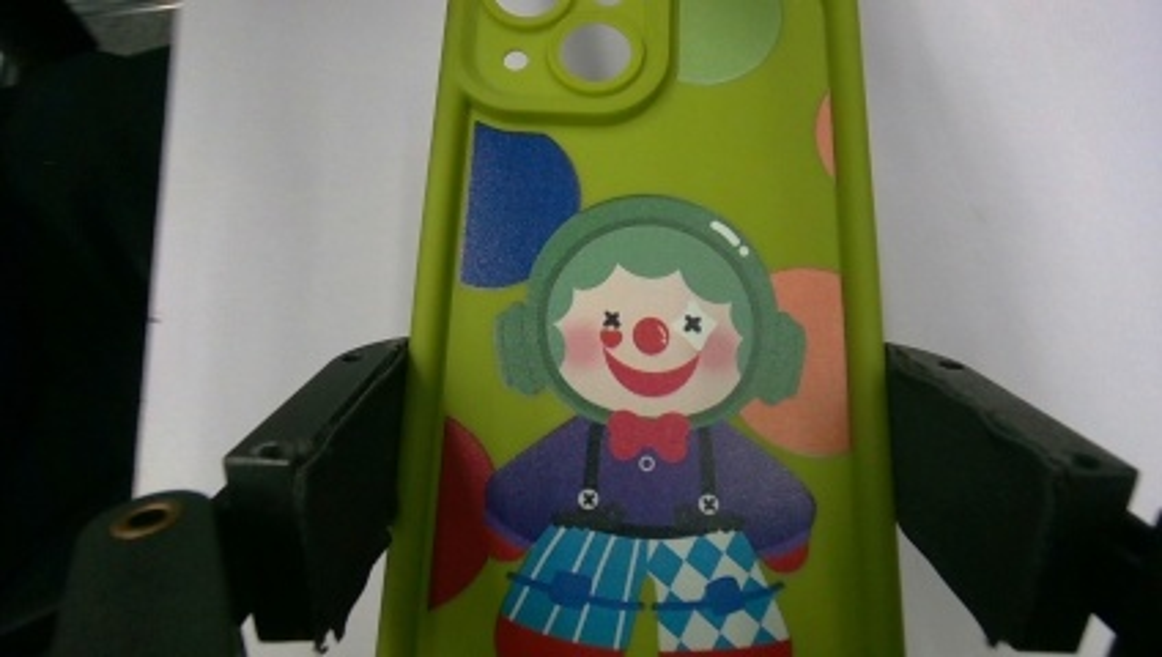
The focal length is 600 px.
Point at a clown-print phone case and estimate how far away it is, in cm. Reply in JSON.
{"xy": [648, 491], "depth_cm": 7.9}
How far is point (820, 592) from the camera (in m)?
0.076
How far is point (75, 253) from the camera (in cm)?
24.7
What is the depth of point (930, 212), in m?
0.184
